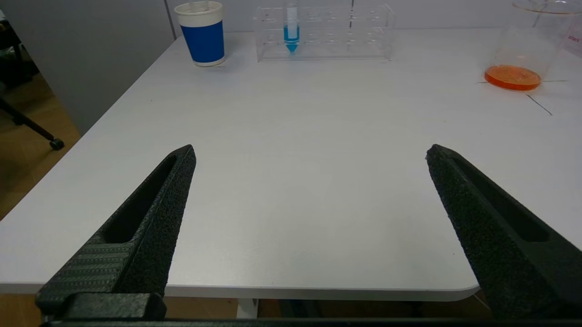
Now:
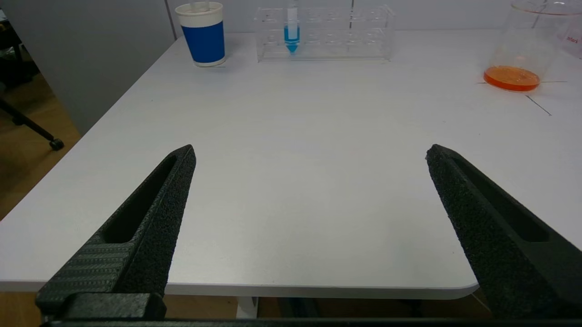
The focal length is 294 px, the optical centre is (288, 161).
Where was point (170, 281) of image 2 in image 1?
[169, 282]
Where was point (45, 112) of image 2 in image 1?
[44, 112]
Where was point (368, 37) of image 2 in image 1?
[368, 36]
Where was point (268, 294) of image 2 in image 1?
[267, 295]
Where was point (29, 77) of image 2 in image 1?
[29, 77]
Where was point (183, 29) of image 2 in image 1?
[183, 28]
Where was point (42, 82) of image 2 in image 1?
[41, 82]
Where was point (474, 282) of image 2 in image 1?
[475, 284]
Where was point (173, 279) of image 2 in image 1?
[172, 280]
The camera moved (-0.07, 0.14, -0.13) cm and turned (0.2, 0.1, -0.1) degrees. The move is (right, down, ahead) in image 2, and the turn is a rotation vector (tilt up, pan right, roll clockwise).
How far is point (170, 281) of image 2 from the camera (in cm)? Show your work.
Same point in image 1: (169, 282)
Lens distortion: small
With the camera's turn undone = (169, 282) rotated by (-0.2, -0.1, 0.1) degrees = (168, 283)
Shift in x = 168 - 170 = -2 px, too small to triangulate
Estimated depth: about 22.2 cm
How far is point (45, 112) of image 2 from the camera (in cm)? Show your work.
Same point in image 1: (44, 112)
Lens distortion: small
With the camera's turn undone = (44, 112) rotated by (-0.2, -0.1, 0.1) degrees = (43, 113)
Shift in x = 43 - 45 = -2 px, too small to triangulate
Estimated depth: about 189.3 cm
